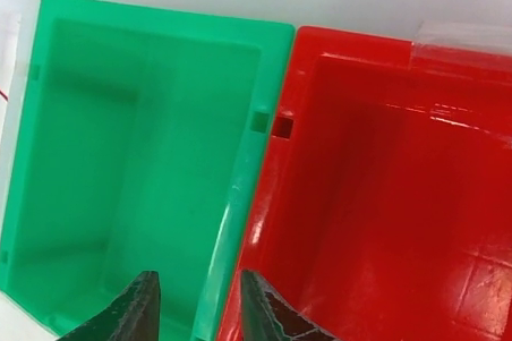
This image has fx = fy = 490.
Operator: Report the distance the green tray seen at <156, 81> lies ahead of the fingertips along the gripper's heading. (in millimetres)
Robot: 157
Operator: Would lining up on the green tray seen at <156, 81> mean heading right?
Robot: no
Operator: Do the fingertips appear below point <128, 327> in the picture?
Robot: no
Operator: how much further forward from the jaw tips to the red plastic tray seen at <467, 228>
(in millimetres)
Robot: 54
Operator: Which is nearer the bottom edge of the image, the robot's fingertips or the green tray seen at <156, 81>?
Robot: the robot's fingertips
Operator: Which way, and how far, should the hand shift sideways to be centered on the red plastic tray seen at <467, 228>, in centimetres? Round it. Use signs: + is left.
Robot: -12
